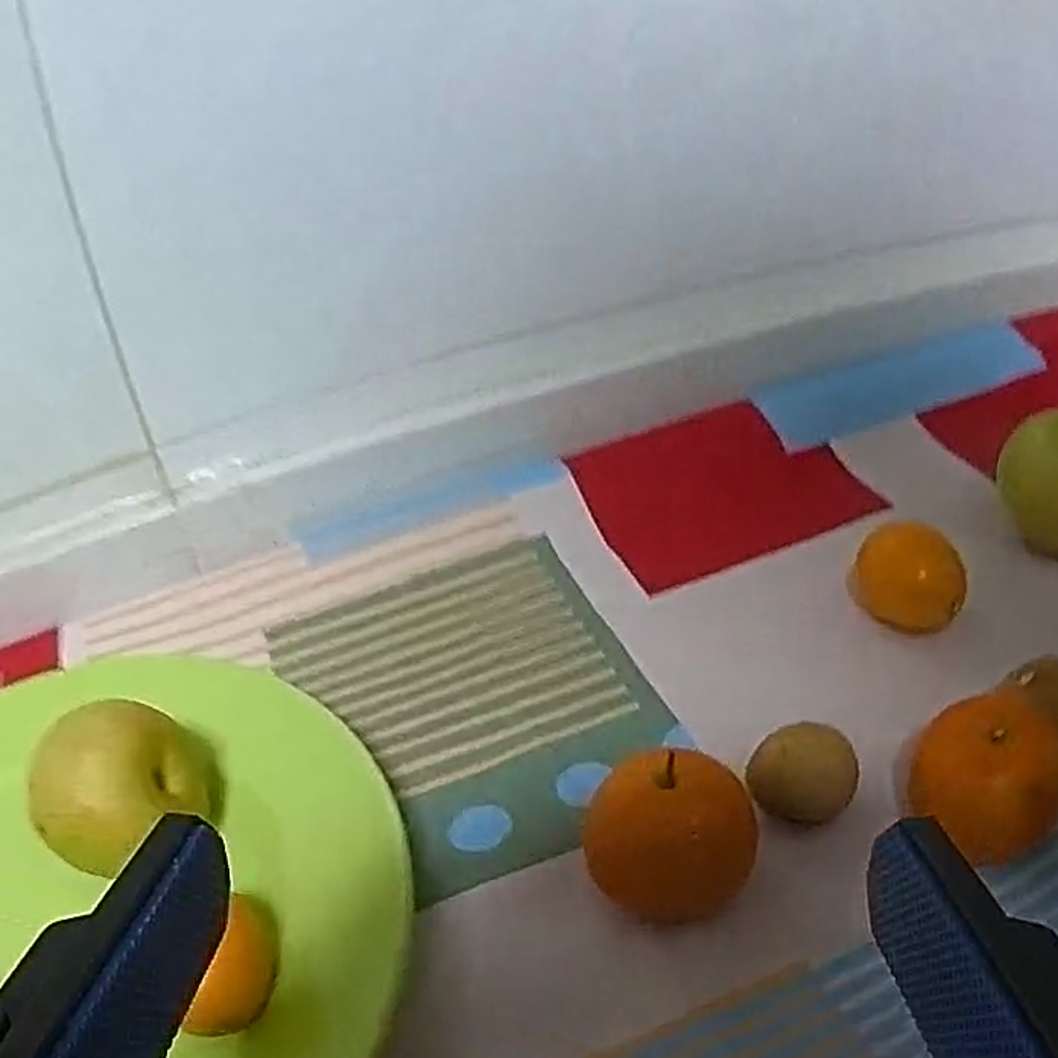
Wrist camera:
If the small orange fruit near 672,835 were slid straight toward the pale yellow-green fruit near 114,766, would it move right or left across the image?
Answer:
left
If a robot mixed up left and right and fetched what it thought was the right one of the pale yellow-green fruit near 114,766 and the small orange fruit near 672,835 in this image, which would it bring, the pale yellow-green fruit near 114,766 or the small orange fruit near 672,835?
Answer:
the pale yellow-green fruit
